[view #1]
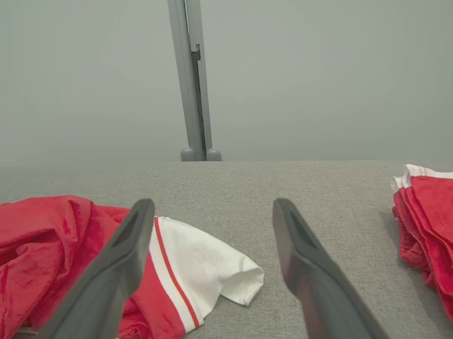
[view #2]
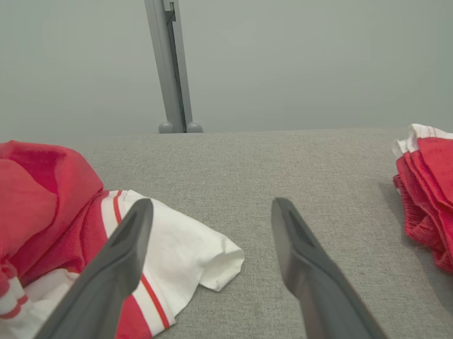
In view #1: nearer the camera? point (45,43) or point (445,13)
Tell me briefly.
Point (445,13) is nearer the lens.
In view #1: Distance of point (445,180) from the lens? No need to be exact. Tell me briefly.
I'd say 285 mm.
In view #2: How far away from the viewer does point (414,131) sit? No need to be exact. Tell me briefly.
Maybe 245 mm.
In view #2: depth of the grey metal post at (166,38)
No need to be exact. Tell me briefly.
649 mm.
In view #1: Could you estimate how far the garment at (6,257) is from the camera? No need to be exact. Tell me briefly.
Maybe 226 mm.
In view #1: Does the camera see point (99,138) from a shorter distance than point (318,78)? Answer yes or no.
no
